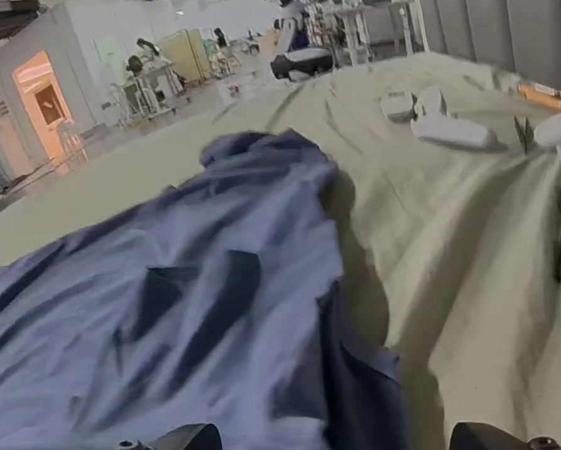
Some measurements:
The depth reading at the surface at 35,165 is 635.5 cm.
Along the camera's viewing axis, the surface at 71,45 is 574.9 cm out.
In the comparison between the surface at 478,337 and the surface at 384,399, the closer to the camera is the surface at 384,399.
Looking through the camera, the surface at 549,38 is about 41.9 cm away.
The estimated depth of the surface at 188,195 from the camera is 41.5 cm.
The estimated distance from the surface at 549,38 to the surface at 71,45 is 770.1 cm.
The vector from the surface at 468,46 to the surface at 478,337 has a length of 79.1 cm.
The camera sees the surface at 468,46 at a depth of 69.8 cm.
